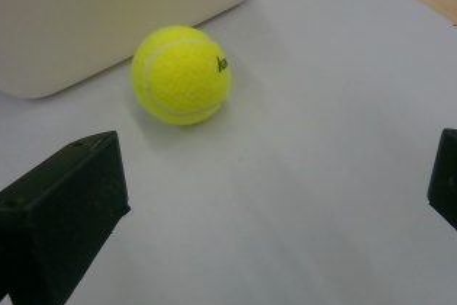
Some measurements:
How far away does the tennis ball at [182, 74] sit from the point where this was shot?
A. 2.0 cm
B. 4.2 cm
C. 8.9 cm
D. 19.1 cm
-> D
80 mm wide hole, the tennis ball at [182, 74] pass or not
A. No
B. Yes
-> B
